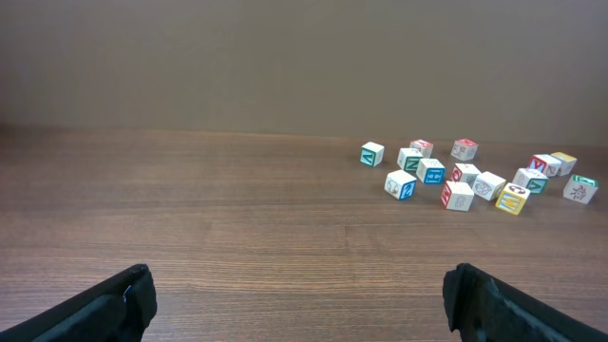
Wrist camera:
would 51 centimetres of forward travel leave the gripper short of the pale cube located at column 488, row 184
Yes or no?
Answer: No
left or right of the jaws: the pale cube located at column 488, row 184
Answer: right
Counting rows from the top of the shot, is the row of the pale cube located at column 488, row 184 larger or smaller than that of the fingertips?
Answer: Smaller
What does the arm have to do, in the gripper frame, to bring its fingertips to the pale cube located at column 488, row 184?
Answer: 26.9 centimetres to the right, 14.2 centimetres down, 32.4 centimetres forward
